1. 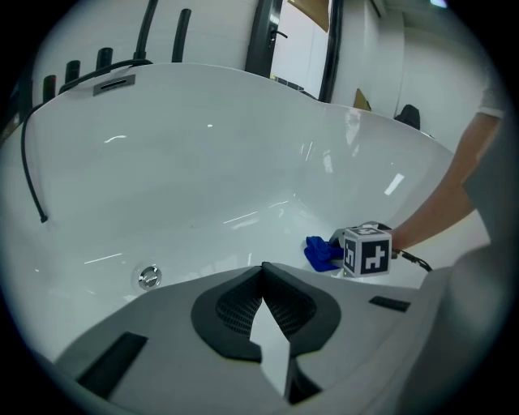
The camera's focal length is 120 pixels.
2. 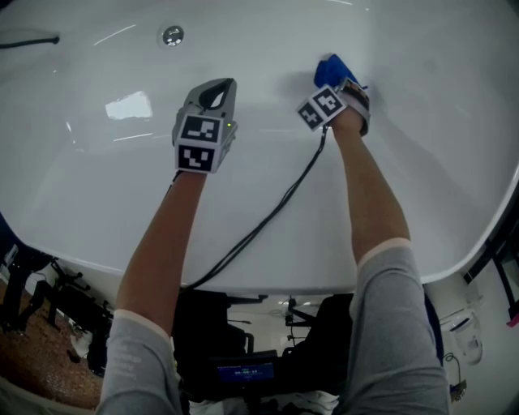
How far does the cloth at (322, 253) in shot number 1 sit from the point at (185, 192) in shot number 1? approximately 38.5 cm
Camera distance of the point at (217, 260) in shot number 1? approximately 30.7 cm
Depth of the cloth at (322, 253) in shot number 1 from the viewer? approximately 28.2 cm
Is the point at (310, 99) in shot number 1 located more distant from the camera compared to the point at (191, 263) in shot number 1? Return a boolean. true
